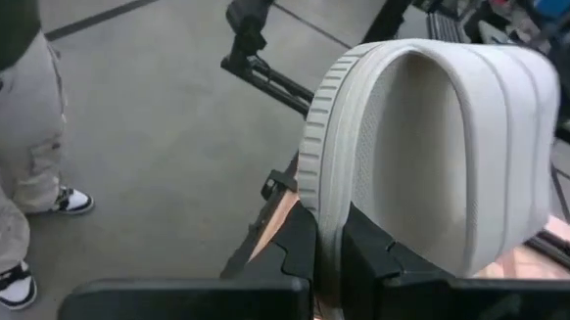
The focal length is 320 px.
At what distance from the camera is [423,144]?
13.7 cm

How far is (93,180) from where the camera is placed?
139.7cm

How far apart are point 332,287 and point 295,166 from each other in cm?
56.6

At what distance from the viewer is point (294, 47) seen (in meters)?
2.638

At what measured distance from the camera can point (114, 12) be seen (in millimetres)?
2195

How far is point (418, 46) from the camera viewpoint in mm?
107

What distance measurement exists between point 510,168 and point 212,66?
224.8 cm

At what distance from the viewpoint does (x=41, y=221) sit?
1224 mm

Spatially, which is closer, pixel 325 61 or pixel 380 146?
pixel 380 146

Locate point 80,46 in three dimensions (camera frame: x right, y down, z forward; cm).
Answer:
(-120.5, -67.1, 187.8)

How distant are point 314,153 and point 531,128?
96 millimetres

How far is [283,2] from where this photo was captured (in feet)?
10.078

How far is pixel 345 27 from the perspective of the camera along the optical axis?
3166 mm

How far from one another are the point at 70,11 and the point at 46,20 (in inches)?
6.93

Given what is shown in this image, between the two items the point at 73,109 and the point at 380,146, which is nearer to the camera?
the point at 380,146

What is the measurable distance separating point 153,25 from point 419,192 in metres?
2.520

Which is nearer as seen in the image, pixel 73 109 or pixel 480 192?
pixel 480 192

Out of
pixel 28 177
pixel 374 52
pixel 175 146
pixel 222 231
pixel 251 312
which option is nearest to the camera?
pixel 251 312

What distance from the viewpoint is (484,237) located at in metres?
0.113

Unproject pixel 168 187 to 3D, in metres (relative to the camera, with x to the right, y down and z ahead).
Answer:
(-0.546, 0.129, 1.507)

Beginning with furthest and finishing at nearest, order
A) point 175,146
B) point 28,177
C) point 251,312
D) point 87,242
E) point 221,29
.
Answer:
point 221,29, point 175,146, point 87,242, point 28,177, point 251,312

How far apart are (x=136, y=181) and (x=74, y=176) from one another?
244 millimetres

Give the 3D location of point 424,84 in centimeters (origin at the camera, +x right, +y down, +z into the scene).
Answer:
(5.7, -3.1, 12.7)
